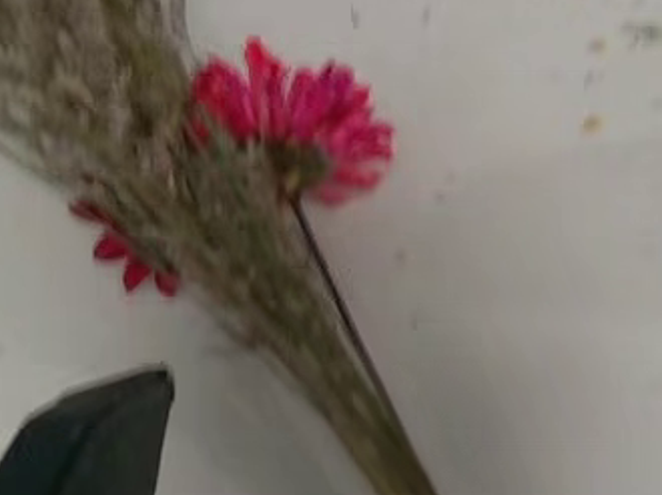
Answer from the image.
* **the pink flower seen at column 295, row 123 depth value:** 203 mm.
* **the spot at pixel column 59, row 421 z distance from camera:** 79 mm.
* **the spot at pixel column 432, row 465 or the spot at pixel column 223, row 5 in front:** The spot at pixel column 432, row 465.
